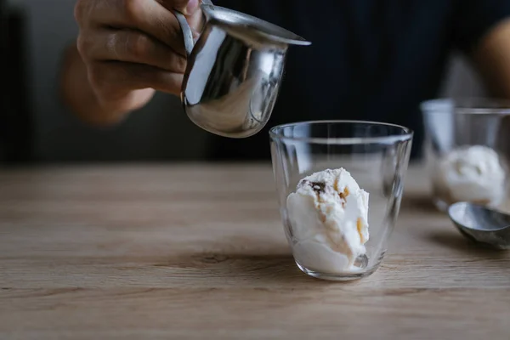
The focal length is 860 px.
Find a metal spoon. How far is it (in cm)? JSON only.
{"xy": [481, 224], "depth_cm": 56.2}
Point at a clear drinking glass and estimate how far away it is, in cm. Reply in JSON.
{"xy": [363, 165], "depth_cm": 51.6}
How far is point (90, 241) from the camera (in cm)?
55.9
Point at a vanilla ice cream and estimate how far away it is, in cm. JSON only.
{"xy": [328, 221], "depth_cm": 47.9}
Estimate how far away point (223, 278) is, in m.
0.50
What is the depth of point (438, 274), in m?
0.50
